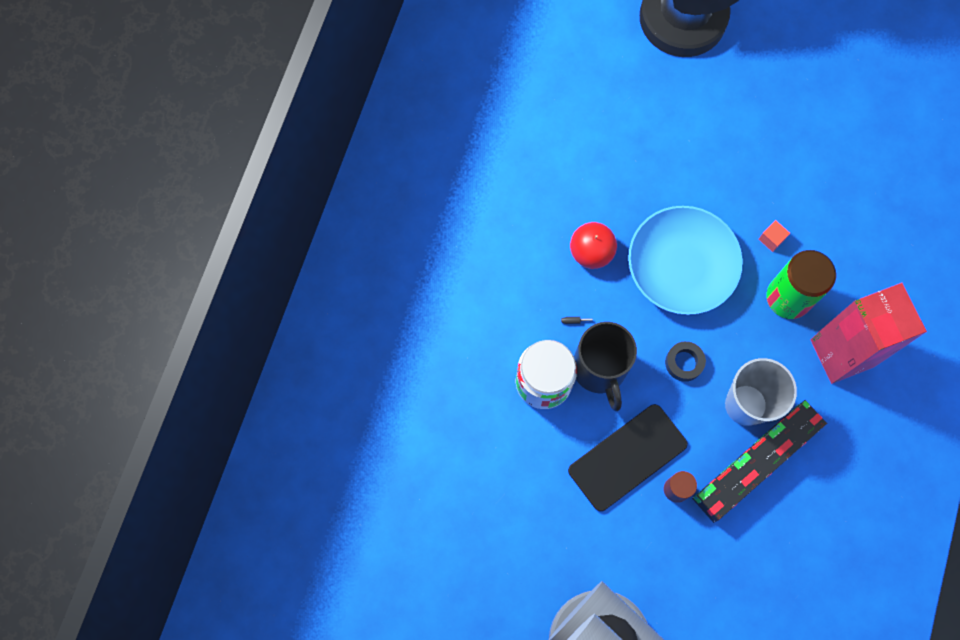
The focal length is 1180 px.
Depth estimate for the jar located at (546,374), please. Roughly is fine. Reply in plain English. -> That's 1.6 metres.
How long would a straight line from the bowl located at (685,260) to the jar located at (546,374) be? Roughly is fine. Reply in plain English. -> About 0.3 metres apart.
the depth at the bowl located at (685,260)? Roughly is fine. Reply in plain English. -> It's roughly 1.7 metres from the lens.
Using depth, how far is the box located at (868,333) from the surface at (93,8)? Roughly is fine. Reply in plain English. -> 1.9 metres or so.
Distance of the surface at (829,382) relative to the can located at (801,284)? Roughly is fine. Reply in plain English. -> Close to 0.2 metres.
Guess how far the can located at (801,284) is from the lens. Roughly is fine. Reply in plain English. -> Close to 1.6 metres.
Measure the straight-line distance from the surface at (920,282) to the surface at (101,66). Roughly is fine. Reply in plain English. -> Looks like 1.8 metres.
